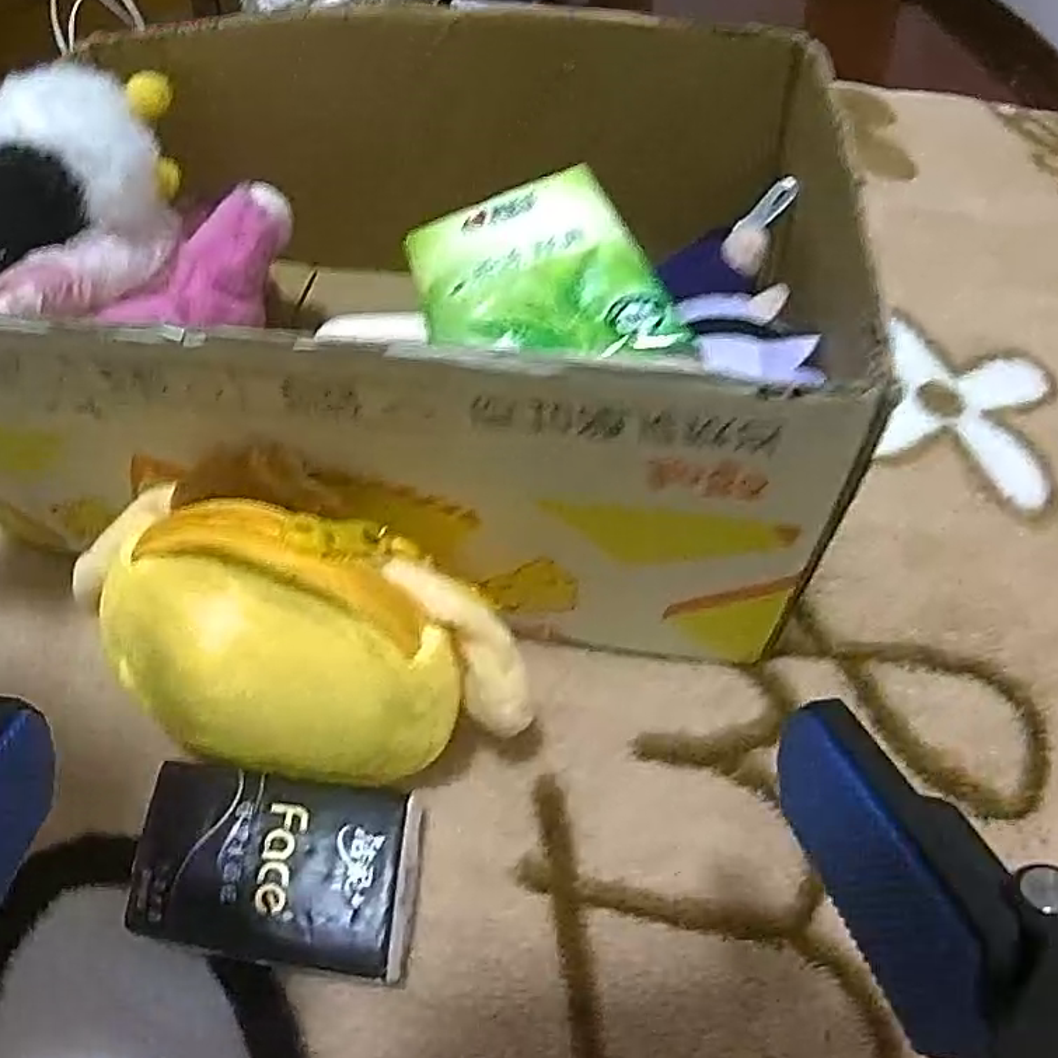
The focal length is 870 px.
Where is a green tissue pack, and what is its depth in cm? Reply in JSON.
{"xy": [534, 265], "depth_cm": 18.9}
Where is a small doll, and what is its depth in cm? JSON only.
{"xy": [744, 286], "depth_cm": 21.1}
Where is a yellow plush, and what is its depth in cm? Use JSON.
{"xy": [282, 636], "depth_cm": 17.2}
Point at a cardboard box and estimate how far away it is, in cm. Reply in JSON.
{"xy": [422, 426], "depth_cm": 16.3}
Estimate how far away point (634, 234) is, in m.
0.281
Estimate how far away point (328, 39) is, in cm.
24.9
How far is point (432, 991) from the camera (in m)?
0.175
